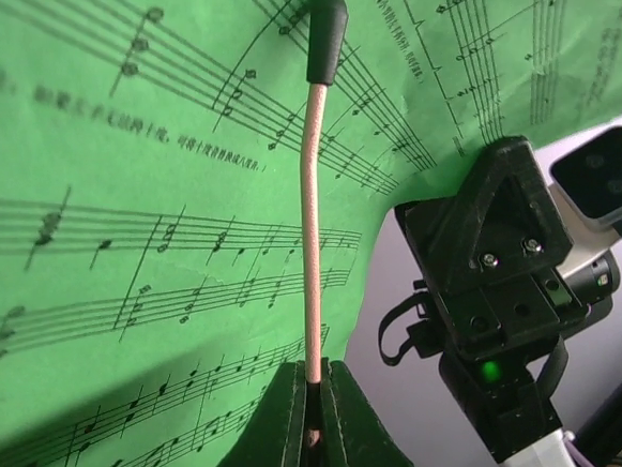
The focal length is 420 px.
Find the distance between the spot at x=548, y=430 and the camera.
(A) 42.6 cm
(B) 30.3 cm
B

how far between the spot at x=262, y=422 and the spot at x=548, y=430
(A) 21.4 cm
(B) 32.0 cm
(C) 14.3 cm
B

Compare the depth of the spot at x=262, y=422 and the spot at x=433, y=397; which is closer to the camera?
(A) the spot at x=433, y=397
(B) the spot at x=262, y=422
B

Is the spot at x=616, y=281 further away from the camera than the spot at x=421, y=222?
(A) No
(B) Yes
B

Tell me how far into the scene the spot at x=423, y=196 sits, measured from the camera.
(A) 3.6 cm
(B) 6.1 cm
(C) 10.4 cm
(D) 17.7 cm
D

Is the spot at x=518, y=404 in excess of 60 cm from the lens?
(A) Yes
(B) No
B

